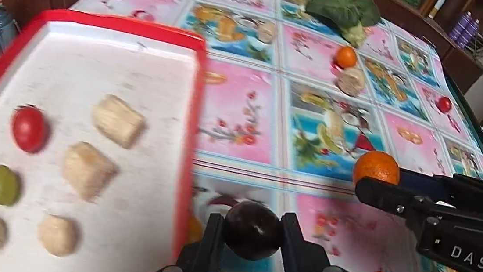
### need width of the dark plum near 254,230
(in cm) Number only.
2.6

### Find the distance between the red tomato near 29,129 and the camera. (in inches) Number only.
5.6

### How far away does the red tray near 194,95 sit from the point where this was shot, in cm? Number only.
23.2

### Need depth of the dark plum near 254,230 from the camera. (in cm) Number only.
10.4

